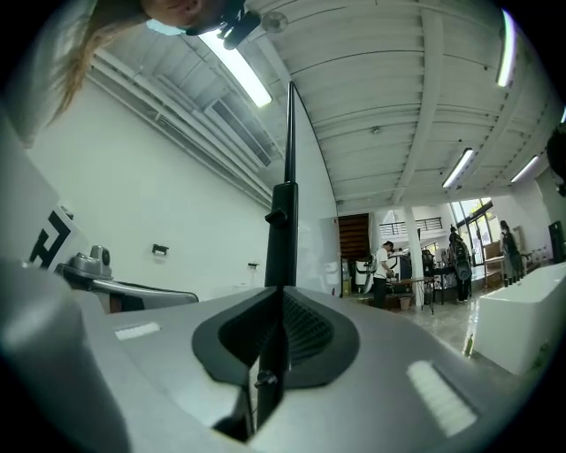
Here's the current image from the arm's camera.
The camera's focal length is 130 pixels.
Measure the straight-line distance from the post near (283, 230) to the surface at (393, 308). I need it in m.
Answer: 3.88 meters
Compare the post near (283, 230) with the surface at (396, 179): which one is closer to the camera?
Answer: the post near (283, 230)
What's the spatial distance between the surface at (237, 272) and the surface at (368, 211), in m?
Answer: 3.51 meters
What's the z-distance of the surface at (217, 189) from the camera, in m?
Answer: 2.05 meters
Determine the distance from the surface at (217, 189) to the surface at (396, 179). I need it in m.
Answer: 3.55 meters
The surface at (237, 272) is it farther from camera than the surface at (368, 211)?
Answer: no
